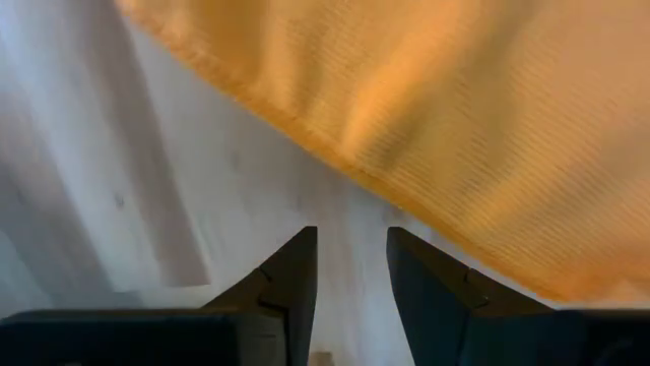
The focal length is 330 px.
Q1. What's the camera's distance to point (61, 231)? Measure in mm. A rough figure will do.
A1. Depth: 127 mm.

Q2. Depth of point (462, 59) from the viewer? Measure in mm. A rough figure will do.
A2. Maybe 93 mm.

Q3. How far into the scene is point (275, 113), counting from the camera? Measure in mm. A rough figure will do.
A3. 103 mm or so.

Q4. Estimate how far from the lens point (306, 112) is. Measure in mm. A rough figure will do.
A4. Approximately 102 mm.

